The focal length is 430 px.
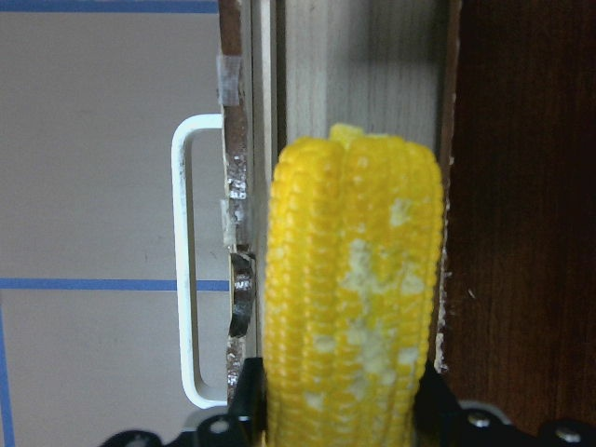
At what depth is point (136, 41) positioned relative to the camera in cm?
36.5

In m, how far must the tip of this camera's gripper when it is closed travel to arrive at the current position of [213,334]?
0.265

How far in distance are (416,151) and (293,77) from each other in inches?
5.69

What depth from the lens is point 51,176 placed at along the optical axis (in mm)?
381

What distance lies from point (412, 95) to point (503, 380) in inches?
6.21

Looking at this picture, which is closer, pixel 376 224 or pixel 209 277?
pixel 376 224

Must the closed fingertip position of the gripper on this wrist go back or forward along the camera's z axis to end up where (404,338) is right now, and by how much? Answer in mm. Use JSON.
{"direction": "back", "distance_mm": 31}

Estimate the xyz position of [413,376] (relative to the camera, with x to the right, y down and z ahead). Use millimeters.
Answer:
(35, 47, 134)

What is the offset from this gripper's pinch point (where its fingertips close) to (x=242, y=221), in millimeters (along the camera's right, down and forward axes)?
(-38, -59, 34)

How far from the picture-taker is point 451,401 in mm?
122

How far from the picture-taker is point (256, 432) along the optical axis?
127mm

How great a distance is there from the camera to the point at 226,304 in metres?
0.400

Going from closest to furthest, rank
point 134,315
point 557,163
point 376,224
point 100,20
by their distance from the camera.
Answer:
point 376,224 < point 557,163 < point 100,20 < point 134,315

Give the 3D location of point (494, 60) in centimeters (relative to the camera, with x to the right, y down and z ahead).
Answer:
(7.4, -6.3, 16.6)

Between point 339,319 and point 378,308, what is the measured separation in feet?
0.039

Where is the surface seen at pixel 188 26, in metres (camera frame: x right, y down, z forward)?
(-0.094, -0.168, 0.364)

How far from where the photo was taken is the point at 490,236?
17.6 centimetres

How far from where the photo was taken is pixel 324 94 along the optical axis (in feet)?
0.828

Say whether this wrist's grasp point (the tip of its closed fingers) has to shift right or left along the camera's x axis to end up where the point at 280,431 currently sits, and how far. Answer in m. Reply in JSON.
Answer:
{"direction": "left", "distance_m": 0.019}

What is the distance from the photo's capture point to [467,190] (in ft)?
0.568

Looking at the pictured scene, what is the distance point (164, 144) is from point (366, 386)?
12.15 inches

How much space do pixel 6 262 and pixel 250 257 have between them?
31.0 centimetres

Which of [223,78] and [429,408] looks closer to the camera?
[429,408]

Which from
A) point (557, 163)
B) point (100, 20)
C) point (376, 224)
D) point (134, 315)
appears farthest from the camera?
point (134, 315)

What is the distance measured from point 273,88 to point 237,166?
59 millimetres

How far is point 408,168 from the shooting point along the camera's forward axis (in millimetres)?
123

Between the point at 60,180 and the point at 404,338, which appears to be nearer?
the point at 404,338
